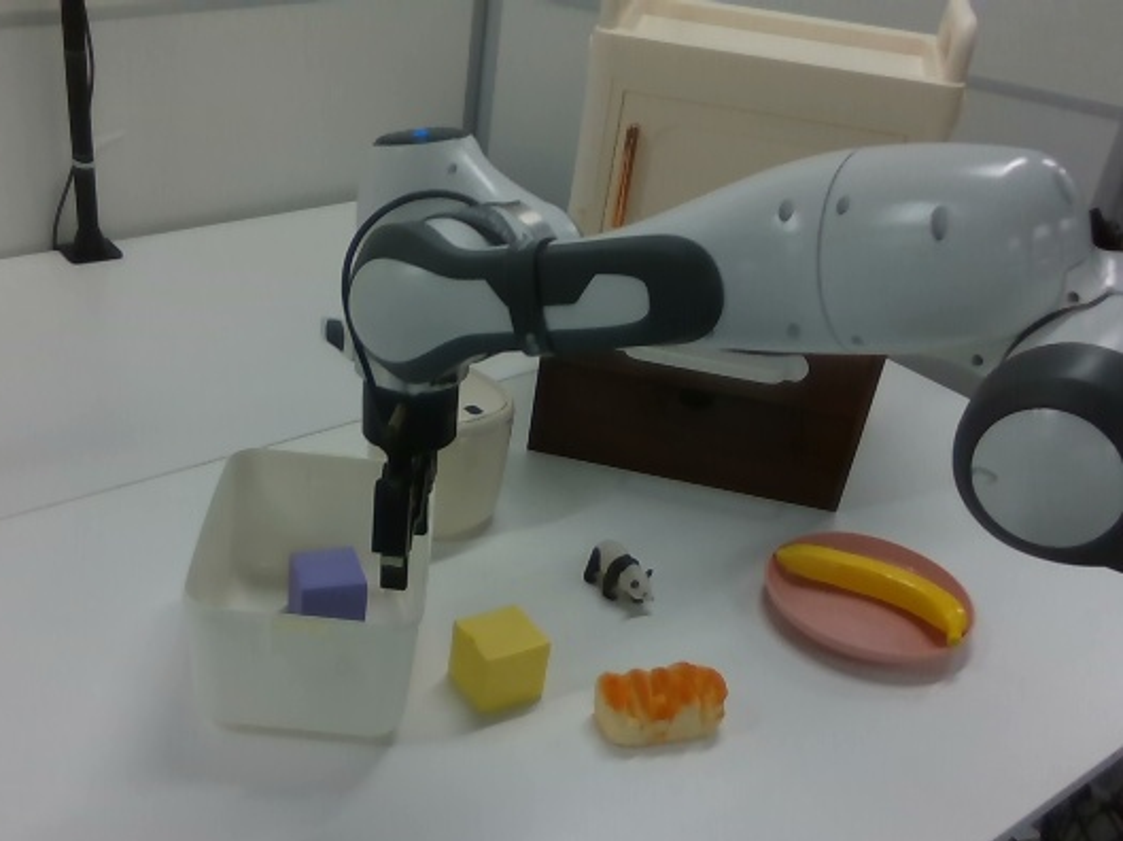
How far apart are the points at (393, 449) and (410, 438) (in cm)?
1.6
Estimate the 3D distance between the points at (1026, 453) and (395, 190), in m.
0.46
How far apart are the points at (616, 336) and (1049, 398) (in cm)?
23.4
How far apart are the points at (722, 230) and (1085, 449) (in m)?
0.22
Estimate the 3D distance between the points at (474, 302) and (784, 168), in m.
0.19
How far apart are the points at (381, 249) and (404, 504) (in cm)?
22.9
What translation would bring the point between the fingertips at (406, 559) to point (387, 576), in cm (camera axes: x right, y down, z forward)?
-1.3, 1.1, -5.6
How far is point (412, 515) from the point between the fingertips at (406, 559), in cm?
7.7
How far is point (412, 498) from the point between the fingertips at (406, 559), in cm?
8.1
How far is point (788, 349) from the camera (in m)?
0.71
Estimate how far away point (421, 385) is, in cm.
94.4
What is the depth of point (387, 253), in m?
0.79
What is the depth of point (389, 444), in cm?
97.8
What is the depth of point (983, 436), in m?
0.59
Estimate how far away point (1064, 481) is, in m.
0.57
